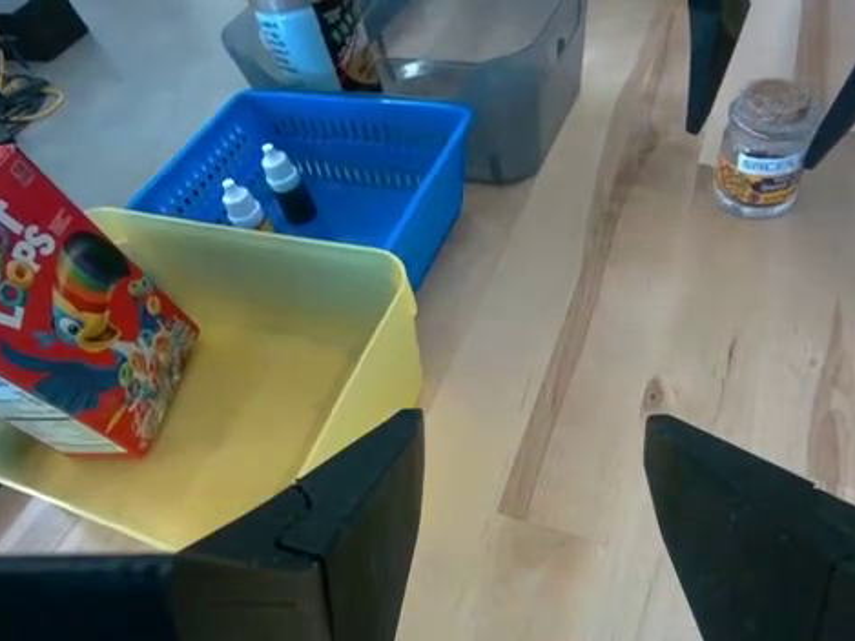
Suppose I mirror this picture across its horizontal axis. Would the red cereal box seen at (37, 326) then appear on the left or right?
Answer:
Left
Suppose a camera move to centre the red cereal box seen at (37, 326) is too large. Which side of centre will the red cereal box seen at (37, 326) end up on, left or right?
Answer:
Right
